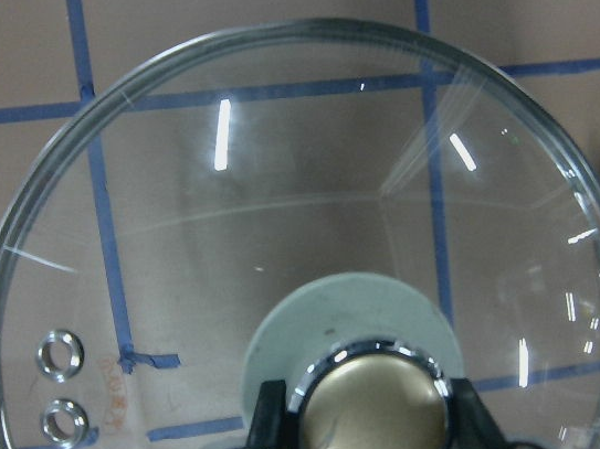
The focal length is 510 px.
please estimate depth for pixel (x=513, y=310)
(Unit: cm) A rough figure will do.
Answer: 39 cm
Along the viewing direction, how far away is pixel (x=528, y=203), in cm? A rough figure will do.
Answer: 36 cm
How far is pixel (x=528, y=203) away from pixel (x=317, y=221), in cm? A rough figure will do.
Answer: 15 cm
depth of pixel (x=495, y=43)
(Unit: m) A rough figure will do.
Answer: 0.37 m
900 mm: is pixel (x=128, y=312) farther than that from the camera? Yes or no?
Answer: no
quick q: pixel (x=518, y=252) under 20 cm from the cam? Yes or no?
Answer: no
